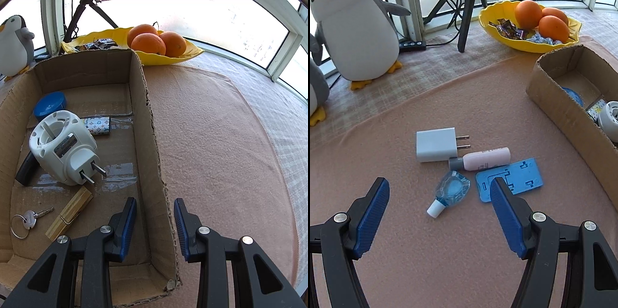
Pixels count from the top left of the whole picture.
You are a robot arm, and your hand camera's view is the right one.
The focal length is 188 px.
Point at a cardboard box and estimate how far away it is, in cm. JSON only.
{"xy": [580, 123], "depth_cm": 17.7}
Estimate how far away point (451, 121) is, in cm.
25.4
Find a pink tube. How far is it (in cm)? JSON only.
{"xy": [480, 160], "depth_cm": 20.2}
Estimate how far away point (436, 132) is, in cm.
21.9
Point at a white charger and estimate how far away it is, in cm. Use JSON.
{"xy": [435, 144], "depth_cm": 21.1}
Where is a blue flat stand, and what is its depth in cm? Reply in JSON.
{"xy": [519, 179], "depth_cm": 19.5}
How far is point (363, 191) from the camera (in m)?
0.21
